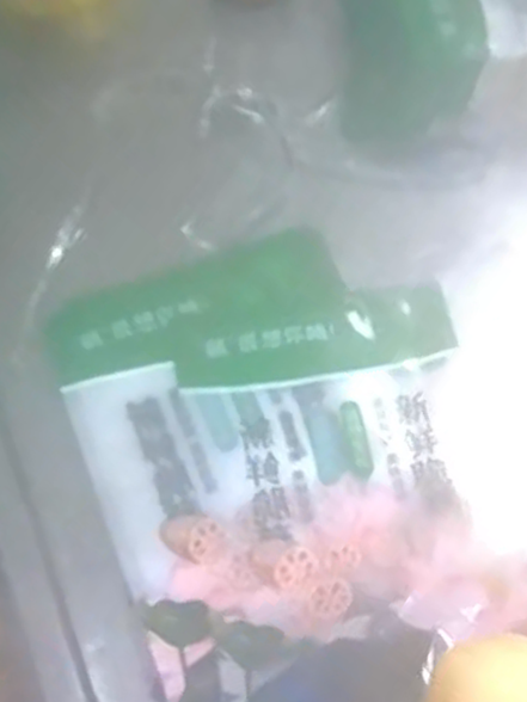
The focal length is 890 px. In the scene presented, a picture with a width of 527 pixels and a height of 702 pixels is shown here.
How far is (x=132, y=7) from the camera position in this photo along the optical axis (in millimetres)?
770

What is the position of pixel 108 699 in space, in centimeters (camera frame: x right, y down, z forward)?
(-9.2, 20.6, 51.9)

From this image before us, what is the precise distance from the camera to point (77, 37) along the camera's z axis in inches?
30.18

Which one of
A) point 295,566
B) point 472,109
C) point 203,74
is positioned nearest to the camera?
point 295,566

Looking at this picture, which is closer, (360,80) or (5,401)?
(5,401)

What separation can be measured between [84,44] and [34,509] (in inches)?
15.69

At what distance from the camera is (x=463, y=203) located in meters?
0.657

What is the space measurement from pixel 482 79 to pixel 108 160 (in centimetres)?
28.8

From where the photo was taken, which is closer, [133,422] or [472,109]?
[133,422]

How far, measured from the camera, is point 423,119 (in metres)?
0.673

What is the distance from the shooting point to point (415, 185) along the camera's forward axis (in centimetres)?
66.5

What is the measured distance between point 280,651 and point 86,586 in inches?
5.00

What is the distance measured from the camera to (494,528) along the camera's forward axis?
537 mm

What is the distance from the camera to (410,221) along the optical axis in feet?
2.148

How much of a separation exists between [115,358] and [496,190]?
30.5 centimetres

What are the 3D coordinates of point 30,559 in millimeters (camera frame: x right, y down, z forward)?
(-146, 132, 563)

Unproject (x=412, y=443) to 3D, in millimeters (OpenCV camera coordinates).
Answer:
(100, 62, 582)

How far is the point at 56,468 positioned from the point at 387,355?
9.21 inches

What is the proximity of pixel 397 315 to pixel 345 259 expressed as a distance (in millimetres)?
56

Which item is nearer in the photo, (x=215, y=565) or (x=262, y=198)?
(x=215, y=565)

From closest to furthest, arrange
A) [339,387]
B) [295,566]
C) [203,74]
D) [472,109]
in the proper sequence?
[295,566], [339,387], [472,109], [203,74]

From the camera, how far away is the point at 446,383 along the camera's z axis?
0.602 m

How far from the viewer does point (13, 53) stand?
76.2 cm
